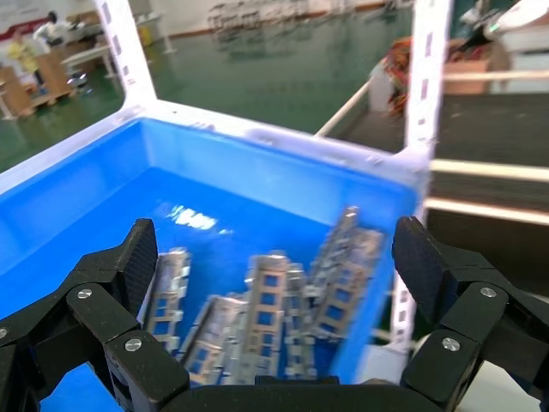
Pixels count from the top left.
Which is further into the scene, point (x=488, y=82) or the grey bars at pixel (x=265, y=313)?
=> Point (x=488, y=82).
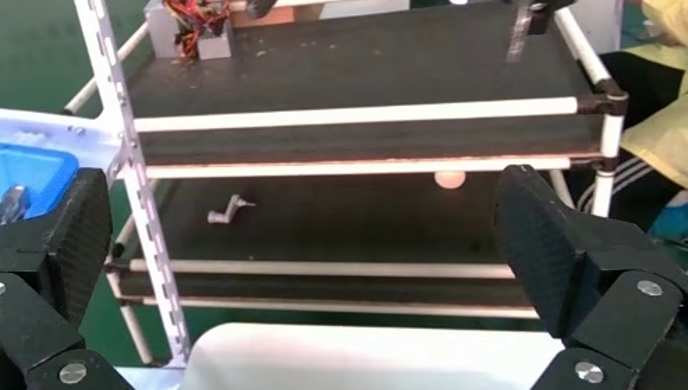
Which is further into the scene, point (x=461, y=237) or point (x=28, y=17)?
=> Point (x=28, y=17).
